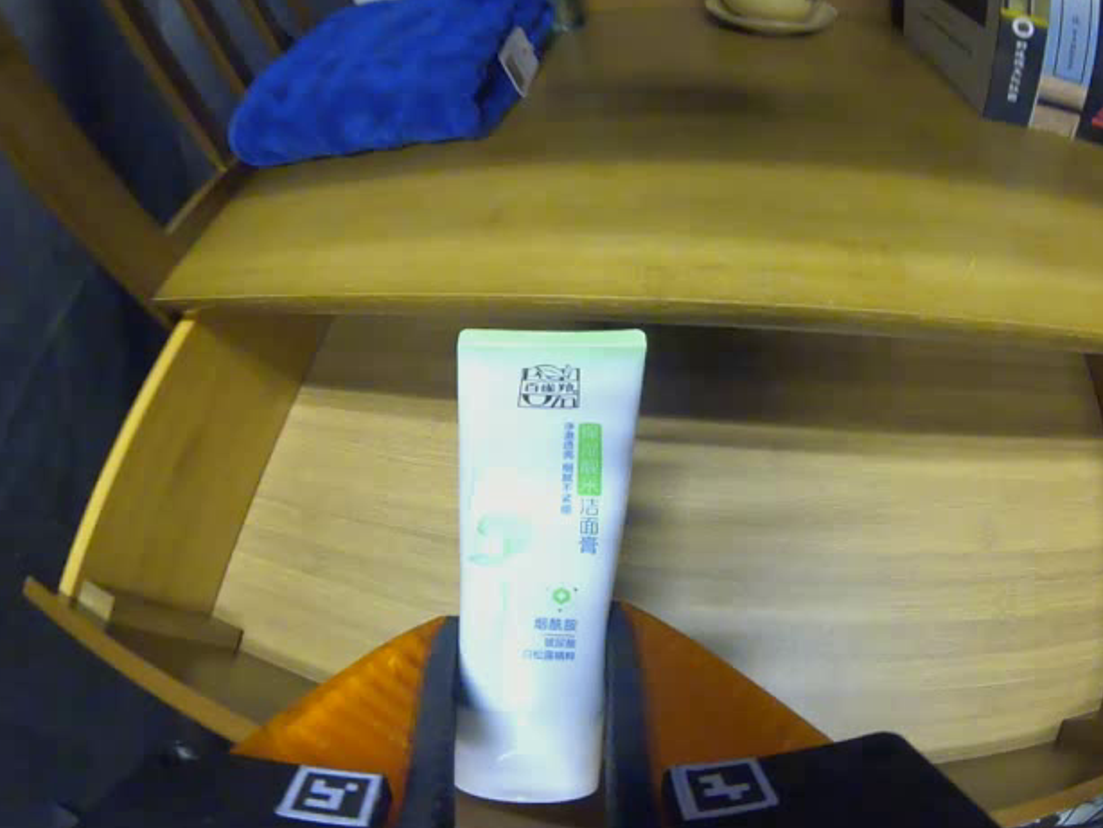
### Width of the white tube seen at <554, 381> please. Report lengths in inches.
1.3

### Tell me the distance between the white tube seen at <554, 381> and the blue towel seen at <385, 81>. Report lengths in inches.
9.6

